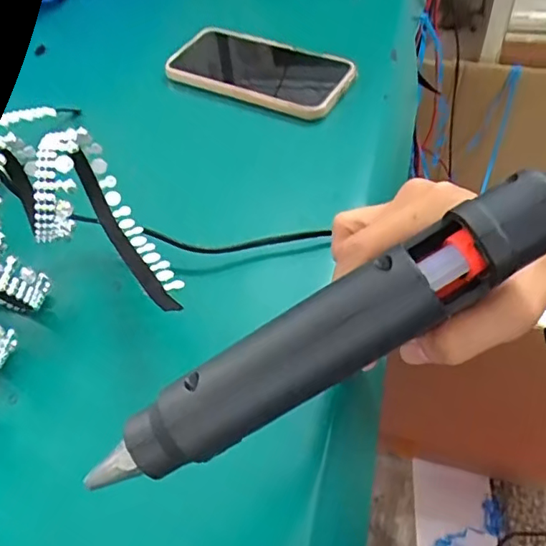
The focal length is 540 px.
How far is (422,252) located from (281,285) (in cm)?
15.5

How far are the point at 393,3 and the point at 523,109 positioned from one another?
13.29 inches

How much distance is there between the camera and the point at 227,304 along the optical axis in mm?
342

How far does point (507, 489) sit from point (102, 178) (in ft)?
2.712

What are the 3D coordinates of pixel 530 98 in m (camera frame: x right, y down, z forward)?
(0.344, -0.233, 0.723)

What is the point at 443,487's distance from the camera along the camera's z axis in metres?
0.885

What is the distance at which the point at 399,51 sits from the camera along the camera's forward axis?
443 millimetres

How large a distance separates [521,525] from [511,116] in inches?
24.41

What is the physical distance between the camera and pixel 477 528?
2.829ft

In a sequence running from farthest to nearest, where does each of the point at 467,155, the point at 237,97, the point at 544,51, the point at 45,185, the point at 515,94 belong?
1. the point at 544,51
2. the point at 467,155
3. the point at 515,94
4. the point at 237,97
5. the point at 45,185

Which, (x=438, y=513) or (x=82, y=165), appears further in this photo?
(x=438, y=513)

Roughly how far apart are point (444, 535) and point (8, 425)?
77.8 centimetres

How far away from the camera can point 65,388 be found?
12.46 inches

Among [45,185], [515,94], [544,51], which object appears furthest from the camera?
[544,51]

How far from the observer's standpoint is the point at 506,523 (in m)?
0.839

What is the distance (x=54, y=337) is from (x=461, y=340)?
23.9 cm

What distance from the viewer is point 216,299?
342mm

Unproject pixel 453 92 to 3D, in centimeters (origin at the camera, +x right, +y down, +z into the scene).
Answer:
(25.6, -25.5, 76.6)

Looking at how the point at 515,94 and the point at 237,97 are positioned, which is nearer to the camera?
the point at 237,97

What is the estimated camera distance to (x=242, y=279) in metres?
0.348

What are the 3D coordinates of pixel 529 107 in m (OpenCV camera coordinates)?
(0.354, -0.227, 0.746)

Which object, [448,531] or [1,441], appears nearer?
[1,441]

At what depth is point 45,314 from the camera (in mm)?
340
